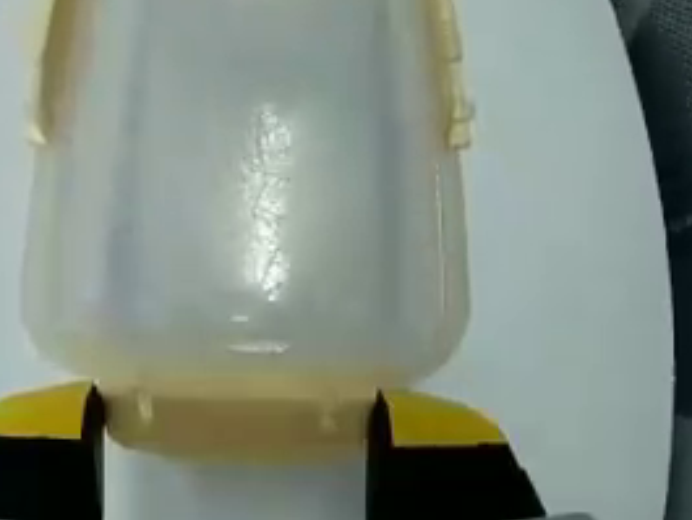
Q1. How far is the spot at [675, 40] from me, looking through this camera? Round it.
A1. It's about 24 centimetres away.

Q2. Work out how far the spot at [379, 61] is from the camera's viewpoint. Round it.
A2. That's 17 centimetres.

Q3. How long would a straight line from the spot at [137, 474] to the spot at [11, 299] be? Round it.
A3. The distance is about 9 centimetres.

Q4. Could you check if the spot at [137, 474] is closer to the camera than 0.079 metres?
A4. no

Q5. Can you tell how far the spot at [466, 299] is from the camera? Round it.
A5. 21 centimetres, roughly.

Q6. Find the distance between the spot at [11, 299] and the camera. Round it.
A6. Roughly 19 centimetres.

